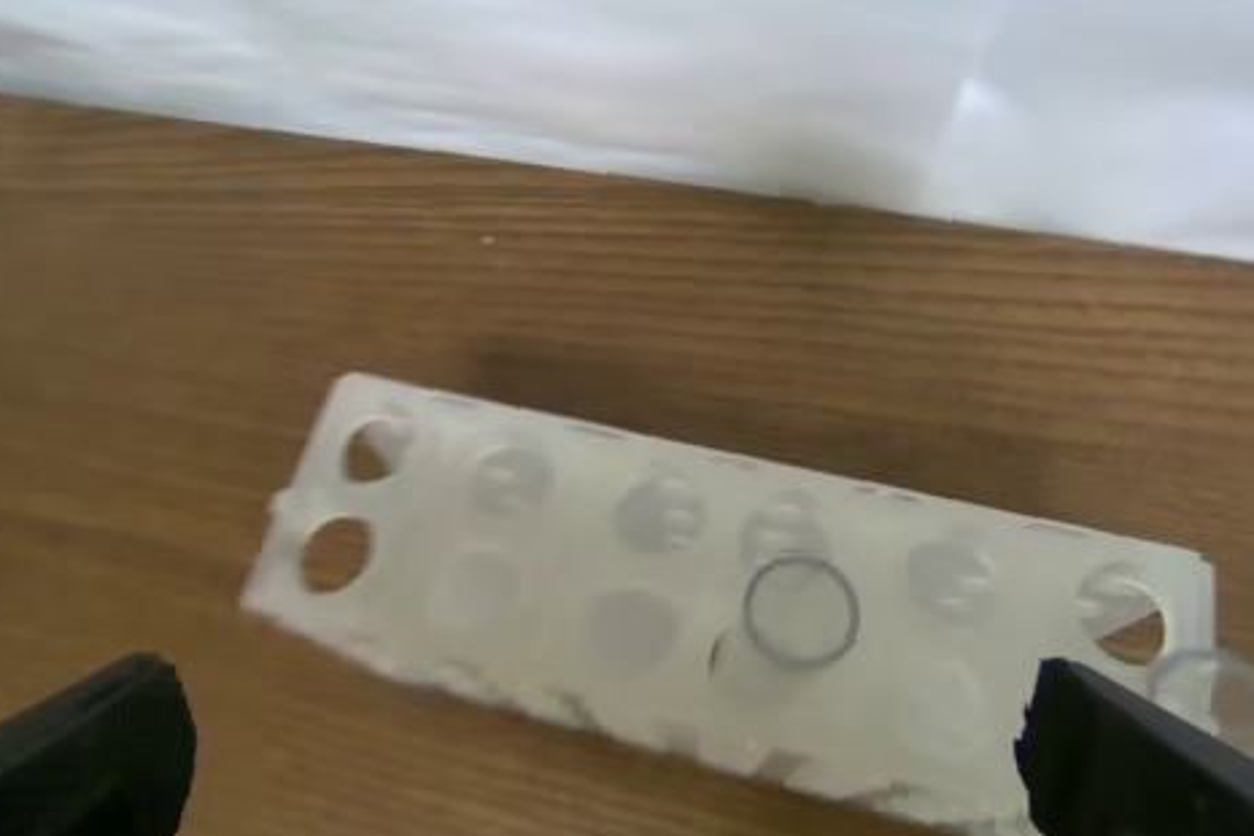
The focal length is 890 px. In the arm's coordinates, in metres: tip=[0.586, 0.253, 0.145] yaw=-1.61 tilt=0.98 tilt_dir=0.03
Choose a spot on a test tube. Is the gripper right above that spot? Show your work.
Test tube: at (804, 610)
Where the gripper would land: (658, 823)
Gap right in the picture ≈ 0.031 m
Gap up in the picture ≈ 0.030 m
Picture right, in the arm's axes = (cos(yaw), sin(yaw)) = (cos(-1.61), sin(-1.61)) = (-0.039, -0.999)
Picture up, in the arm's axes = (-sin(yaw), cos(yaw)) = (0.999, -0.039)
Move = gap right × picture right + gap up × picture up = 0.031 × (-0.039, -0.999) + 0.030 × (0.999, -0.039) = (0.029, -0.032) m
New position = tip + move = (0.586, 0.253) + (0.029, -0.032) = (0.615, 0.221) m
Length of the move = √(0.029² + (-0.032)²) = 0.043 m
Lined up (within 0.02 m)? 0.043 ≥ 0.02, so no
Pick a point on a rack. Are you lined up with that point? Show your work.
Rack: at (551, 583)
Where the gripper would land: (658, 823)
Gap right in the picture ≈ -0.016 m
Gap up in the picture ≈ 0.036 m
Picture right, in the arm's axes = (cos(yaw), sin(yaw)) = (cos(-1.61), sin(-1.61)) = (-0.039, -0.999)
Picture up, in the arm's axes = (-sin(yaw), cos(yaw)) = (0.999, -0.039)
Move = gap right × picture right + gap up × picture up = -0.016 × (-0.039, -0.999) + 0.036 × (0.999, -0.039) = (0.037, 0.015) m
New position = tip + move = (0.586, 0.253) + (0.037, 0.015) = (0.623, 0.268) m
Length of the move = √(0.037² + 0.015²) = 0.040 m
Lined up (within 0.02 m)? 0.040 ≥ 0.02, so no
